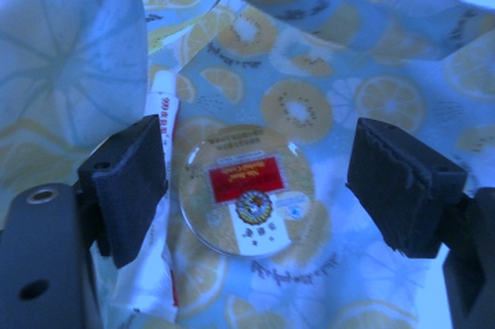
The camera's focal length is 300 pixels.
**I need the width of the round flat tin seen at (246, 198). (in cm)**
approx. 6.8 cm

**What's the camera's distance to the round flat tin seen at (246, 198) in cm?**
approx. 15.0 cm

